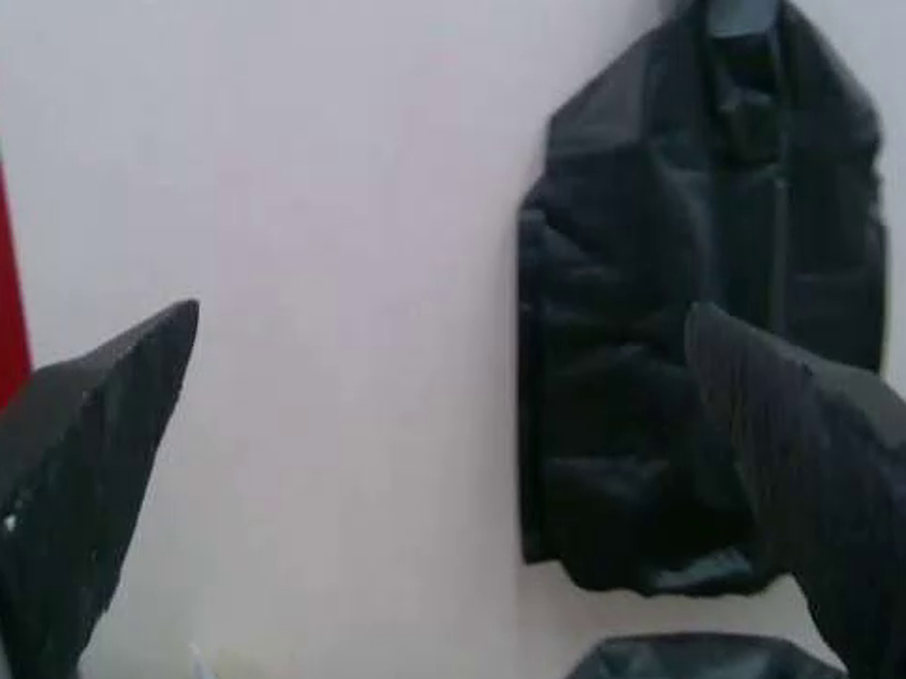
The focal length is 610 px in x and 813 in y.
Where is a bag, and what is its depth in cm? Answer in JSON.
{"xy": [709, 175], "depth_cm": 46.8}
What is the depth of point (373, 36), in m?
0.503
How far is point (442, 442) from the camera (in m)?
0.574
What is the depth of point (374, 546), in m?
0.599
